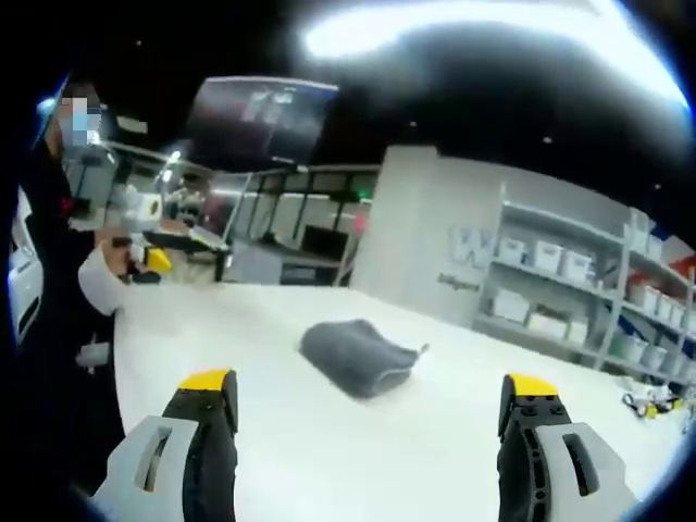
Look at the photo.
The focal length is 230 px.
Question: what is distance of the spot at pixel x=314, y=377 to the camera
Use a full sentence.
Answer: The estimated depth of the spot at pixel x=314, y=377 from the camera is 0.35 m.

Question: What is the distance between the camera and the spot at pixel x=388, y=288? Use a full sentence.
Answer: From the lens, the spot at pixel x=388, y=288 is about 2.84 m away.

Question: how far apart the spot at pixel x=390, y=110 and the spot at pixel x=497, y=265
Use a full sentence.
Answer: The direct distance between the spot at pixel x=390, y=110 and the spot at pixel x=497, y=265 works out to 2.30 m.

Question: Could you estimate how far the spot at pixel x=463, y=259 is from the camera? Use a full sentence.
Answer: The camera is separated from the spot at pixel x=463, y=259 by 2.61 m.

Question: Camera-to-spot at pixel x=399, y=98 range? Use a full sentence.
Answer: The camera sees the spot at pixel x=399, y=98 at a depth of 2.08 m.

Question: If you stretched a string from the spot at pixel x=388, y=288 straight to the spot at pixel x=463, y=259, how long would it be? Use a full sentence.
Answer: From the spot at pixel x=388, y=288 to the spot at pixel x=463, y=259 it is 1.00 m.

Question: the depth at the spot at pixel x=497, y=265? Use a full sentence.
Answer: Looking through the camera, the spot at pixel x=497, y=265 is about 2.37 m away.

